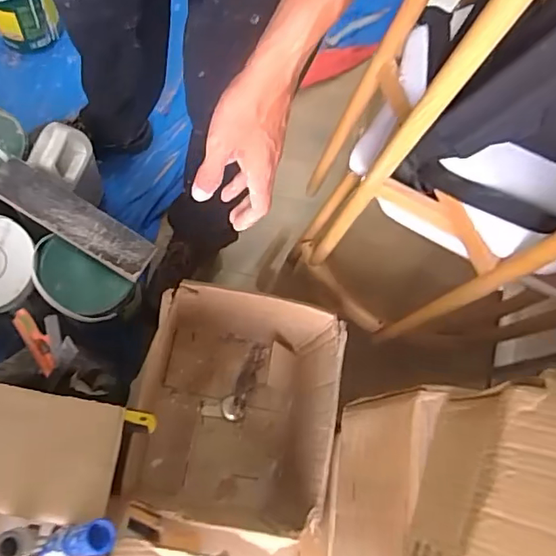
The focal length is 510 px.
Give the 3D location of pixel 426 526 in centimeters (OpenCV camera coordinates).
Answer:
(13.1, 23.5, 50.3)

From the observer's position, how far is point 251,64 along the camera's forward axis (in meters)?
0.408

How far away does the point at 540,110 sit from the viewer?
1.858 ft

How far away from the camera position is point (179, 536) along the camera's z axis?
82.3 cm

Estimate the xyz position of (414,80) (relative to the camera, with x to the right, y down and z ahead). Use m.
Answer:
(0.152, -0.236, 0.691)

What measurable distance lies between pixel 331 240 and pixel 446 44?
0.312 meters

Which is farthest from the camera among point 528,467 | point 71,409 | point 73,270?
point 73,270

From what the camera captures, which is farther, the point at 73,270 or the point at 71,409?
the point at 73,270

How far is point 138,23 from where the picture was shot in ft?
2.561

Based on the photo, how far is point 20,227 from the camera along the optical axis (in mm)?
827

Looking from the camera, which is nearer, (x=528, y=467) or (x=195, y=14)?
(x=528, y=467)

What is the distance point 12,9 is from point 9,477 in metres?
1.042

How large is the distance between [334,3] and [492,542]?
0.399 metres

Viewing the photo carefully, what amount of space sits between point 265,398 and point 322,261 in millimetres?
301

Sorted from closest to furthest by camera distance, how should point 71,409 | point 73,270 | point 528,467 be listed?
point 528,467
point 71,409
point 73,270

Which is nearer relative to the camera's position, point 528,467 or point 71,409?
point 528,467

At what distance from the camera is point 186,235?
983mm

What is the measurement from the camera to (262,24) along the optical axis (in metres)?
0.532

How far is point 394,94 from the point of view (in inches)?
28.58

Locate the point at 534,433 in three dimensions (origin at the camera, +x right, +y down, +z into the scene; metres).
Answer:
(0.181, 0.118, 0.421)

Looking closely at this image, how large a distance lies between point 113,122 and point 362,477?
0.804m

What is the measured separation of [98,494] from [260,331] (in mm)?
591

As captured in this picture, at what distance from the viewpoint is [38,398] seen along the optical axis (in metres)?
0.533
